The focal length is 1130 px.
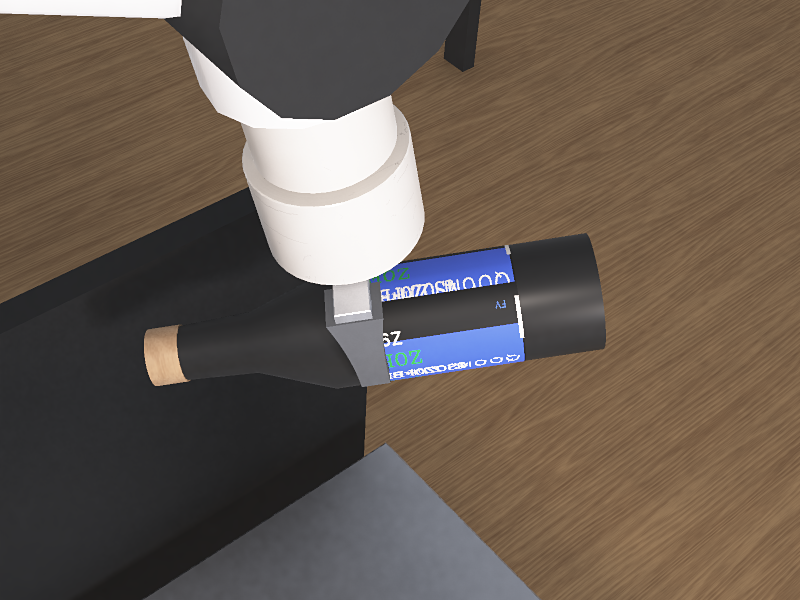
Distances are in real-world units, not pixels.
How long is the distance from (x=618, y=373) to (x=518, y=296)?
4.106ft

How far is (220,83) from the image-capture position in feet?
1.367

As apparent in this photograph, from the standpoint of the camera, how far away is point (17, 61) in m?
2.250

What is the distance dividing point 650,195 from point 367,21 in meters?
1.750

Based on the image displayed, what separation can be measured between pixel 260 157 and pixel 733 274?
1.596 m

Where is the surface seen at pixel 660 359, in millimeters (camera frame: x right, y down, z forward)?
(413, 94, 1786)

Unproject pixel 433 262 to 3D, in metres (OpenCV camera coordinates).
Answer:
(0.017, -0.019, 0.566)

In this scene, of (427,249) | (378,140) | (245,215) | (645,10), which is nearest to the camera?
(378,140)

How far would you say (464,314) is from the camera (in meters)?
0.549

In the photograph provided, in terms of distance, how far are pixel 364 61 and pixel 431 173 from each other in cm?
169.3

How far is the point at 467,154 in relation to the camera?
2117 millimetres

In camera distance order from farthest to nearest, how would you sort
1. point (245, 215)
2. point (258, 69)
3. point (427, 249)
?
1. point (427, 249)
2. point (245, 215)
3. point (258, 69)

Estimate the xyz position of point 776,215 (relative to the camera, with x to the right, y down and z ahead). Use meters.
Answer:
(0.681, -0.153, 2.039)

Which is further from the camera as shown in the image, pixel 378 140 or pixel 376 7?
pixel 378 140

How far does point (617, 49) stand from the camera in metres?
2.383

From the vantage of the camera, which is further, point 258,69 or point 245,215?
point 245,215

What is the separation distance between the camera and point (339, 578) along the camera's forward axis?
783 millimetres

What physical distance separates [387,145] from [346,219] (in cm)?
3.5

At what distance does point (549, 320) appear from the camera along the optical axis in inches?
21.63

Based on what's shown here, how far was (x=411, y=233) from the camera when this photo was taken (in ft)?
1.643

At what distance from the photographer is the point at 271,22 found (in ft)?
1.149

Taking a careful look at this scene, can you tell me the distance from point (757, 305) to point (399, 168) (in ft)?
5.025

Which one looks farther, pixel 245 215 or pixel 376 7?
pixel 245 215
